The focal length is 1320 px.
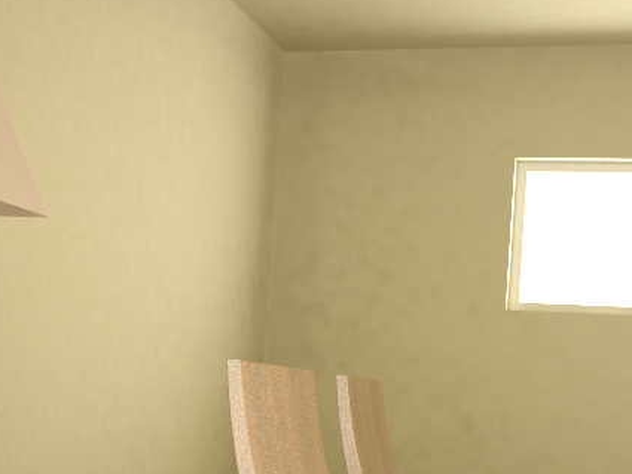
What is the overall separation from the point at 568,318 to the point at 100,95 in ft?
10.2

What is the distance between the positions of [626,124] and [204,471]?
9.65ft

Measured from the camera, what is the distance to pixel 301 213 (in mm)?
7728

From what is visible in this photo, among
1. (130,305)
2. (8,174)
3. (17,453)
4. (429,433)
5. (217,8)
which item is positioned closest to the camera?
(8,174)

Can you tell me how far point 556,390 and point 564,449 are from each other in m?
0.32

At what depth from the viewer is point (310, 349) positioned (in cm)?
760

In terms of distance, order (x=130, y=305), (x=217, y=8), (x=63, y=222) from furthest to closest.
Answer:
(x=217, y=8), (x=130, y=305), (x=63, y=222)

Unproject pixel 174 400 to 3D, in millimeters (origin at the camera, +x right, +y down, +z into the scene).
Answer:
(-678, 785, 6274)

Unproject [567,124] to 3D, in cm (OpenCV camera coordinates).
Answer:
(136, -61, 741)

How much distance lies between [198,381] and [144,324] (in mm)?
795

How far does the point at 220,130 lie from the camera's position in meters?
6.82

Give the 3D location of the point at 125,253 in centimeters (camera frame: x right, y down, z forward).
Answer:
(-82, 7, 566)

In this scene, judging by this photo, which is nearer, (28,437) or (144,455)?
(28,437)

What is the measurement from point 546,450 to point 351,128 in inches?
84.0

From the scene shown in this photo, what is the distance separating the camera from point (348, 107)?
7.74 meters

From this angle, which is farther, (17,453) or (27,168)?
(17,453)

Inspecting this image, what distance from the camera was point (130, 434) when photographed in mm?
5747

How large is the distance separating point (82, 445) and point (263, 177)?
265 centimetres

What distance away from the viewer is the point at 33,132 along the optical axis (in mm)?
4817

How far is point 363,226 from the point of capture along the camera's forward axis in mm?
7624

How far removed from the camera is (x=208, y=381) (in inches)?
265

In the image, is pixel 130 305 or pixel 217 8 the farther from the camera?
pixel 217 8

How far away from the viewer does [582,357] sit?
7.22 meters
